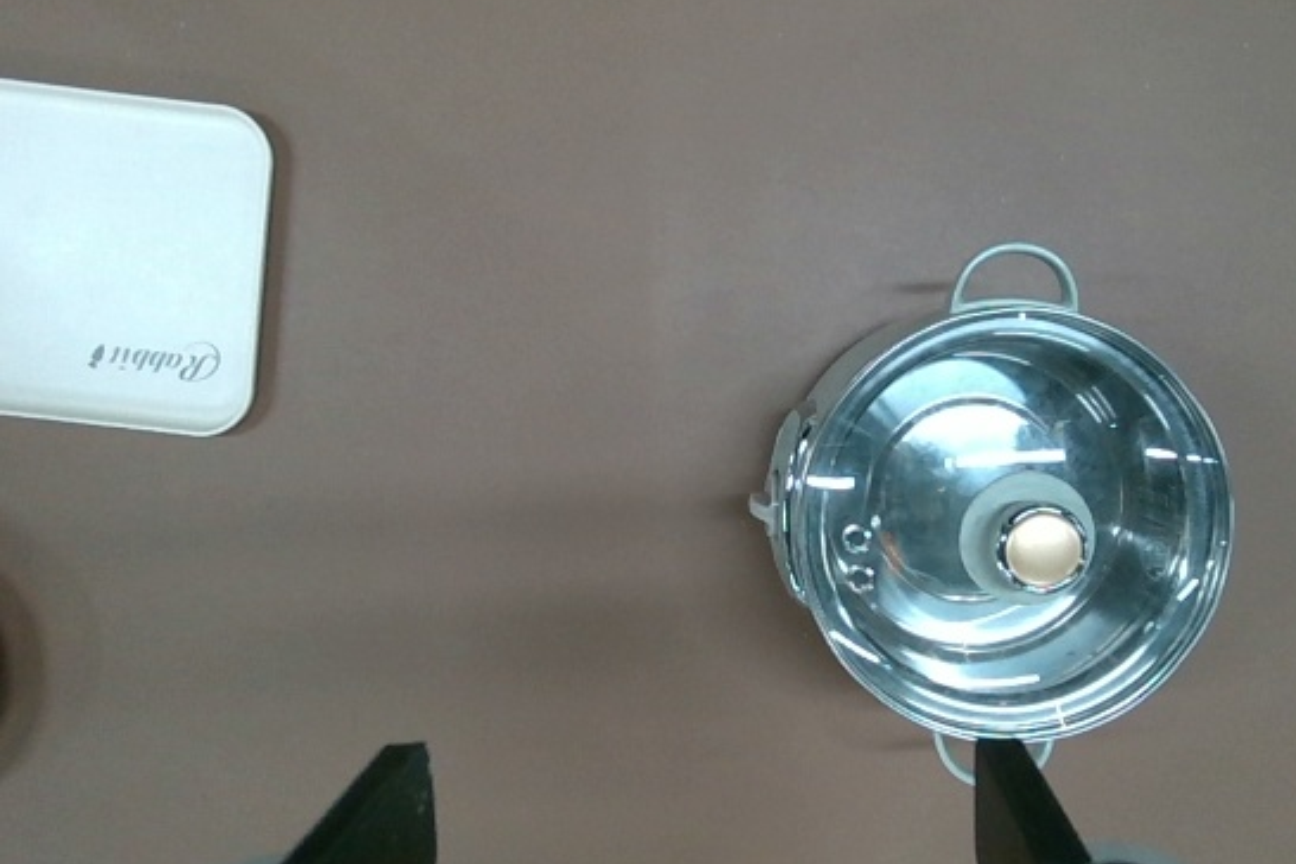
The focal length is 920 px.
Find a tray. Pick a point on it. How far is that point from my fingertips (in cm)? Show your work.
Where the fingertips would meet: pixel (705, 755), depth ~ 16.4 cm
Tray: pixel (122, 257), depth ~ 61.0 cm
Forward = object depth - fingertip depth = 61.0 - 16.4 = 44.6 cm
Right of the fingertips ~ -42.1 cm
Down from the fingertips ~ -17.0 cm
Straight-line distance = sqrt(forward**2 + right**2 + down**2) = sqrt(44.6**2 + (-42.1)**2 + (-17.0)**2) = 63.6 cm
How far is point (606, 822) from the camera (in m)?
0.643
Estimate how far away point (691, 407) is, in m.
0.627
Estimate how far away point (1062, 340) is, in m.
0.510
